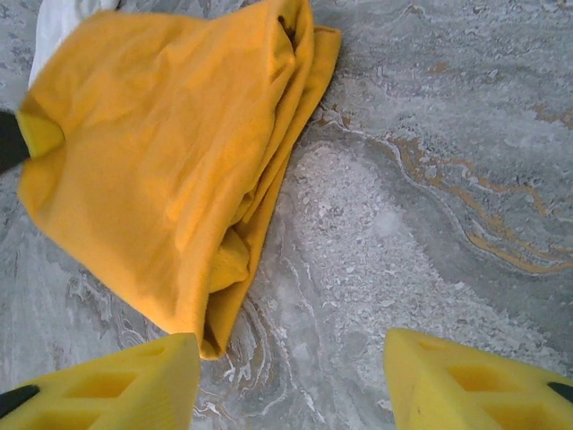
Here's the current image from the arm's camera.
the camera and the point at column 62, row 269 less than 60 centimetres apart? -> yes
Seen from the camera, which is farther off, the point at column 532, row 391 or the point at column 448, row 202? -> point at column 448, row 202
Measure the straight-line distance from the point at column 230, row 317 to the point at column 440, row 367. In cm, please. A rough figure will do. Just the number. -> 14
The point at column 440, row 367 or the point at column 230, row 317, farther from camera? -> point at column 230, row 317
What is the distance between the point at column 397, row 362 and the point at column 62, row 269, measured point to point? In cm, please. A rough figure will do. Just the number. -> 39
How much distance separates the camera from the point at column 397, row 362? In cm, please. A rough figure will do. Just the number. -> 8
